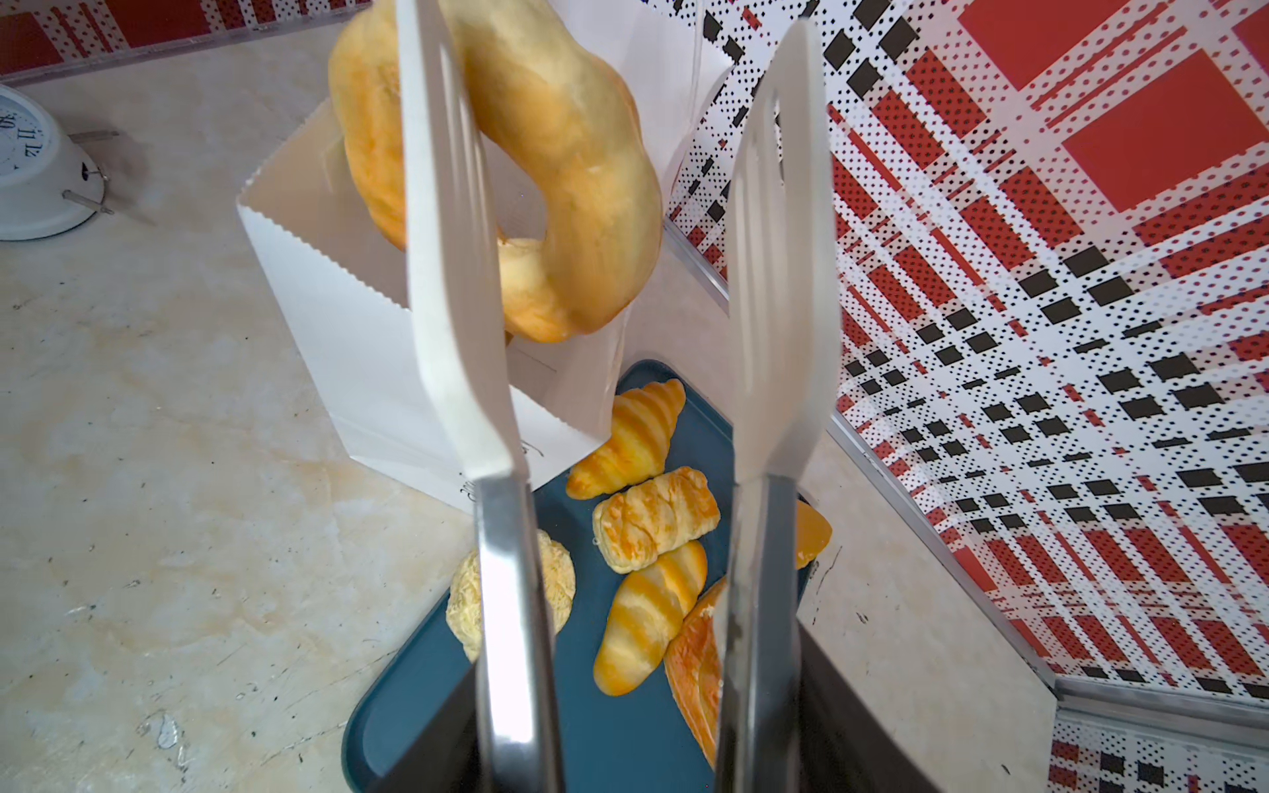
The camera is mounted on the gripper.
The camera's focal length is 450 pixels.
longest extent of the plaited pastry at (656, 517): 10.9 centimetres
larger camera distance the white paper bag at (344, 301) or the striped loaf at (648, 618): The striped loaf
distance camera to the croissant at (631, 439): 38.2 centimetres
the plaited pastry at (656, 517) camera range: 36.6 centimetres
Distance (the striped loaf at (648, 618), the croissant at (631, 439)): 13.3 centimetres
